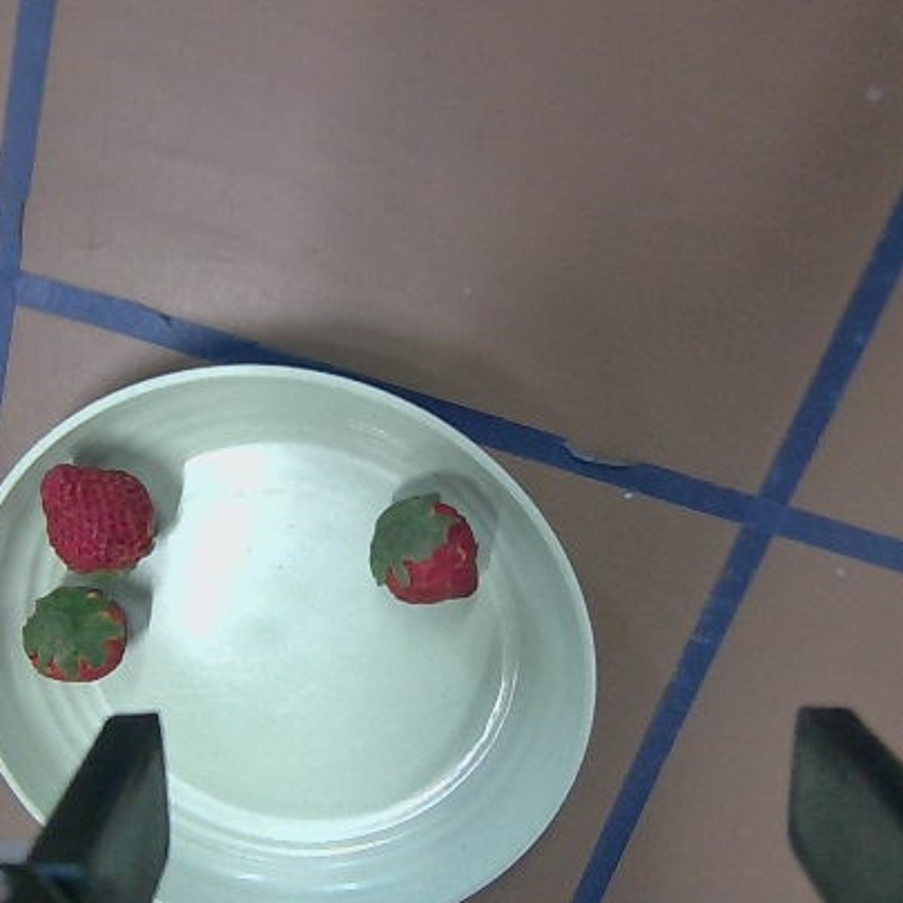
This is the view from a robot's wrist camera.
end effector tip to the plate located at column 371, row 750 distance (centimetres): 18.8
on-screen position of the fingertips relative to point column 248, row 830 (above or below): above
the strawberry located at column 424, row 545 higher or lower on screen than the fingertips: higher
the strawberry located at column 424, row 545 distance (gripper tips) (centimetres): 13.6
